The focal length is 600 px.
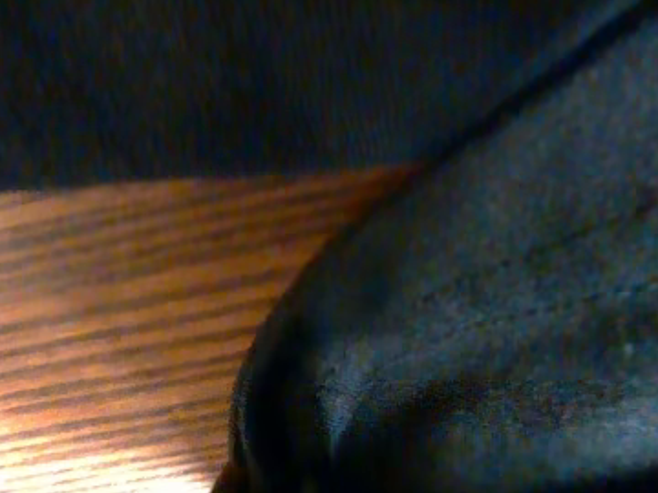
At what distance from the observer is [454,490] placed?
9.7cm

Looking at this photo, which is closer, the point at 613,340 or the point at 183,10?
the point at 183,10

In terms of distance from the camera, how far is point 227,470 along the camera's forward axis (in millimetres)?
83

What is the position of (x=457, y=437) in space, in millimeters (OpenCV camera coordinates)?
(20, 30, 93)

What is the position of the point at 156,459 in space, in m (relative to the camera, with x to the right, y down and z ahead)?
(-0.027, 0.033, 0.089)

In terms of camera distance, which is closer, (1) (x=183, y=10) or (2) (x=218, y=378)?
(1) (x=183, y=10)

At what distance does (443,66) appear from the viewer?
6.7 cm

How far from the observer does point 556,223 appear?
7.5 centimetres

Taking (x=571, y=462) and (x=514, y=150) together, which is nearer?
(x=514, y=150)

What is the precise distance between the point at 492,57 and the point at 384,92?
12 mm

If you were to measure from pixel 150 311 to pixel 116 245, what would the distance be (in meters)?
0.010

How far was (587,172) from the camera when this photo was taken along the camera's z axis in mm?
74

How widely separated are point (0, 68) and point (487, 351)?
70 millimetres

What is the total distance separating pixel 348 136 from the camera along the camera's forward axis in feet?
0.226

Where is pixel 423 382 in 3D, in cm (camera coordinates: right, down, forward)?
(1.4, 2.0, 8.7)

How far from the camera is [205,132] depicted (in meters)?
0.067

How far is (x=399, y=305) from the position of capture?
0.257 feet

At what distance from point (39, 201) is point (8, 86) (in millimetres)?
14

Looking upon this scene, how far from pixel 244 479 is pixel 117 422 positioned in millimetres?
22

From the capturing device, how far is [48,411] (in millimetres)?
84
